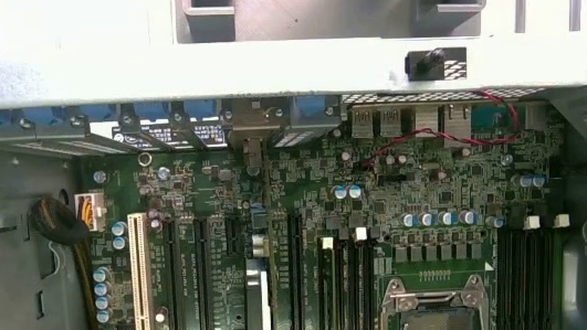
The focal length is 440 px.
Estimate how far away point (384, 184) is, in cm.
28.9
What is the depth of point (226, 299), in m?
0.293
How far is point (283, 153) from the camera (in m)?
0.285
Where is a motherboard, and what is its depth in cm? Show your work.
Position in the image: (367, 254)
Edge pixels: (102, 329), (559, 256)
Size in the image = sqrt((559 - 102)^2 + (329 - 256)^2) = 463 px
Real size: about 31.6 cm
Distance from the camera = focal length * real size / size in the image = 440 * 31.6 / 463 = 30.0 cm
